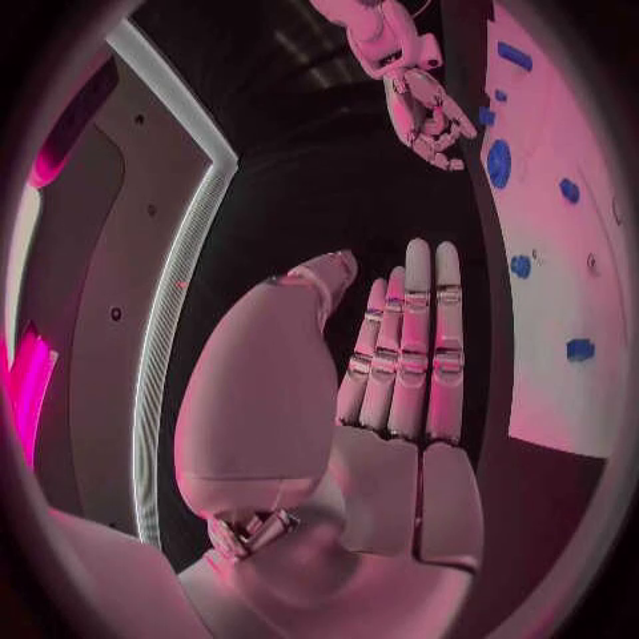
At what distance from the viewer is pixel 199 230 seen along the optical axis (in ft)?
4.15

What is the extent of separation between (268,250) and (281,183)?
0.44m

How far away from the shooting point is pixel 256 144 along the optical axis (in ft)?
4.41

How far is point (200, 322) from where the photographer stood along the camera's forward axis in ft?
3.34

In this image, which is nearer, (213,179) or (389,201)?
(389,201)

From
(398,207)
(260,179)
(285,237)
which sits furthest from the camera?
(260,179)

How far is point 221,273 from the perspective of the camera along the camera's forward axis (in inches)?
41.14

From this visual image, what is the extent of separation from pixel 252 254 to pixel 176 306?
0.77 m

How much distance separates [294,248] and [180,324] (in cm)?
104.0

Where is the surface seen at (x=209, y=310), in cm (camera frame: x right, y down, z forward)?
(-69.9, -4.3, 100.6)

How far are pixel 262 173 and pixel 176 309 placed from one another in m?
1.07

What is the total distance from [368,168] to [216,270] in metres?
1.05

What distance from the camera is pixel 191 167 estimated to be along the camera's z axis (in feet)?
3.81

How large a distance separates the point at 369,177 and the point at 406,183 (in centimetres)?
18.8

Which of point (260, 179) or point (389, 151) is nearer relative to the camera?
point (389, 151)

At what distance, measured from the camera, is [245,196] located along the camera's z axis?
1184 mm

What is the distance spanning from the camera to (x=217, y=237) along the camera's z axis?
1193 mm

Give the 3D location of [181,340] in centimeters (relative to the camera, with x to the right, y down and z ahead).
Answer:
(-101.3, 12.0, 107.8)

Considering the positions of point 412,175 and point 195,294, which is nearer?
point 412,175

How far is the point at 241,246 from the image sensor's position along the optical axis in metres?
1.03

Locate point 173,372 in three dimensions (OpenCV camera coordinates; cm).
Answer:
(-108.7, 31.0, 104.6)

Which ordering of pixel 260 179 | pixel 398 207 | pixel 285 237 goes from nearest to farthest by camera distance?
pixel 398 207, pixel 285 237, pixel 260 179

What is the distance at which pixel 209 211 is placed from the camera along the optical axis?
1.32m
